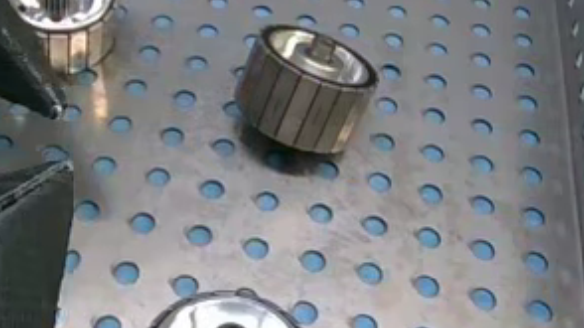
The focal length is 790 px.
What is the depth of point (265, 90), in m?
0.209
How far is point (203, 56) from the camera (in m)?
0.244
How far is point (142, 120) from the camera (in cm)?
22.5
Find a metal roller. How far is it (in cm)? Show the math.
Position in the image: (306, 88)
Opposite edges: (247, 61), (359, 117)
Apparent size = √((359 - 247)² + (117 - 61)²) = 125 px
True size ≈ 3.3 cm
Distance from the camera = focal length · true size / apparent size = 790 · 3.3 / 125 = 20.9 cm
